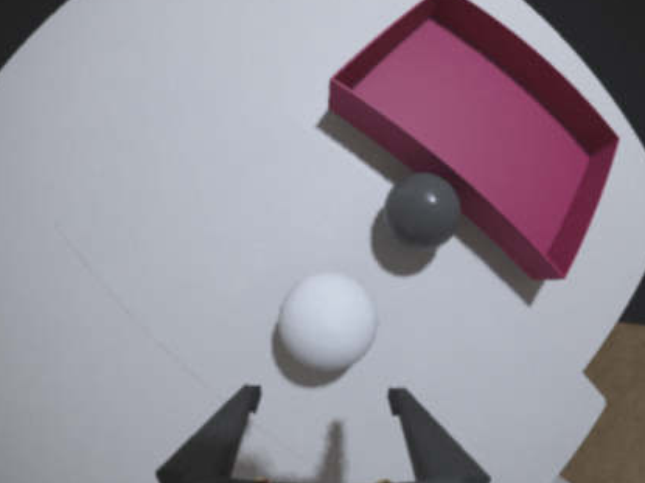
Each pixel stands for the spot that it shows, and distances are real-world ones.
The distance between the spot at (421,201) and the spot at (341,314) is 0.088 m.
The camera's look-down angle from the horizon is 83 degrees.
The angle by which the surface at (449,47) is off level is 0 degrees.
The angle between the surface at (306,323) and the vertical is 65 degrees.
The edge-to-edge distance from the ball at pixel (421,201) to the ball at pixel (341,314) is 0.041 m.
